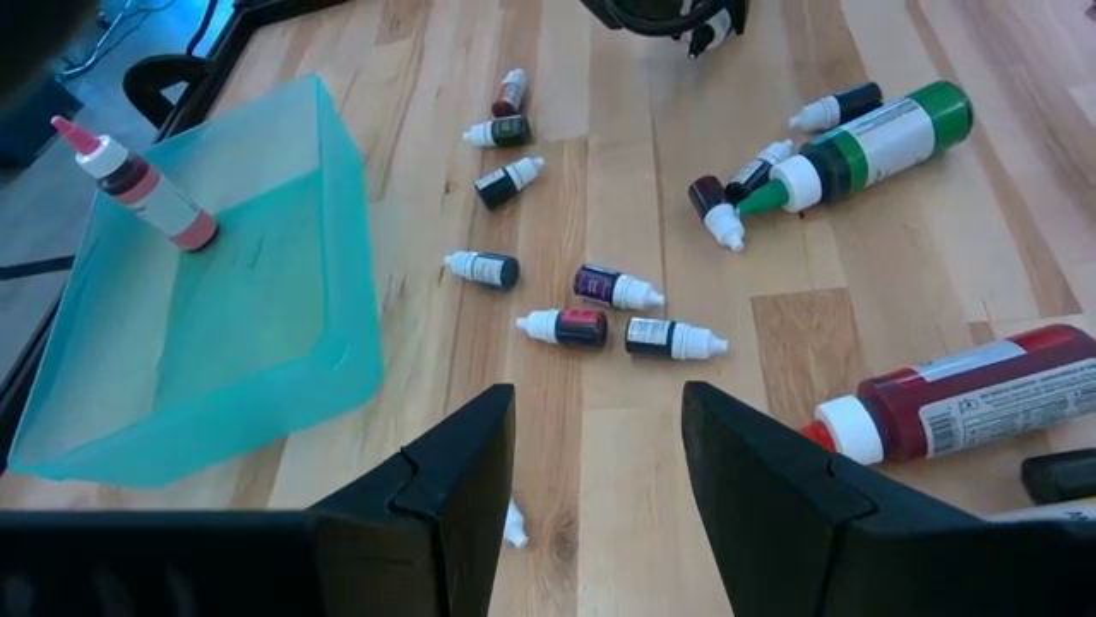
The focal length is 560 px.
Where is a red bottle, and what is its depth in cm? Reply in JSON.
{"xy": [999, 391], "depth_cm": 20.1}
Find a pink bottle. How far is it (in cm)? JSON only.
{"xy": [131, 180], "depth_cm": 38.1}
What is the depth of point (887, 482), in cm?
6.6
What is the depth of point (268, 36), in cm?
61.6
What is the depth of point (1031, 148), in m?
0.284
